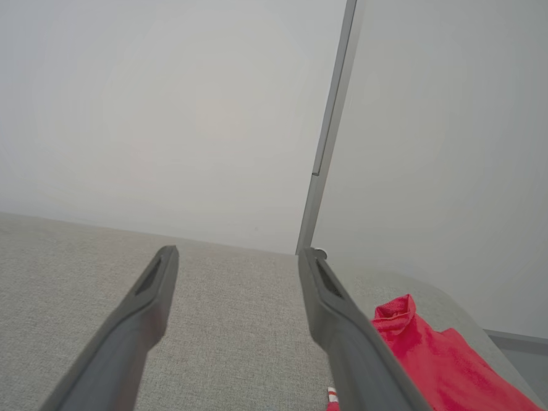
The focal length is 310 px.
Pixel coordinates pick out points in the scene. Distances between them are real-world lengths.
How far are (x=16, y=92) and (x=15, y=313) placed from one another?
534 millimetres

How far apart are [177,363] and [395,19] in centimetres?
63.0

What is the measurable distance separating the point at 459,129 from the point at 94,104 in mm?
726

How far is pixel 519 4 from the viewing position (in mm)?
554

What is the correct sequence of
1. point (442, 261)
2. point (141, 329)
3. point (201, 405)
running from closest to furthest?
1. point (141, 329)
2. point (201, 405)
3. point (442, 261)

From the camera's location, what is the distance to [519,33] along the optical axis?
1.872ft

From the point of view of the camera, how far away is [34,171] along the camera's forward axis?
624 millimetres

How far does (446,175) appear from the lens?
66.4 cm

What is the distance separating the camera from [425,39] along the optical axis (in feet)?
1.876

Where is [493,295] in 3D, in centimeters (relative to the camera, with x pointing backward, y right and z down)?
(-77.2, 51.2, 21.0)

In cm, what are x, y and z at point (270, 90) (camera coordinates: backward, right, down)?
(-58.7, -0.7, -22.0)

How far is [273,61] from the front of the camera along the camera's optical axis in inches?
22.37

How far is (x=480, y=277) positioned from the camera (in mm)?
751

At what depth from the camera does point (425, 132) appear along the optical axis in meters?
0.632

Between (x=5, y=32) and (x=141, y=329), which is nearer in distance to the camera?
(x=141, y=329)

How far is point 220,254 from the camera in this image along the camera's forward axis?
43.7 centimetres

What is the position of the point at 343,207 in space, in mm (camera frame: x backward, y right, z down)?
(-690, 149, 6)

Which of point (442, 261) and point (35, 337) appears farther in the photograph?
point (442, 261)

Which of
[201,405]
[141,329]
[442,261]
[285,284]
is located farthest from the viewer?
[442,261]

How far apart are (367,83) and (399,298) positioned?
0.423 meters

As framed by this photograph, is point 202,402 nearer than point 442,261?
Yes

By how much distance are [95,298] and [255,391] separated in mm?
188

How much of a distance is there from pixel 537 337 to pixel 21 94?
1345 mm
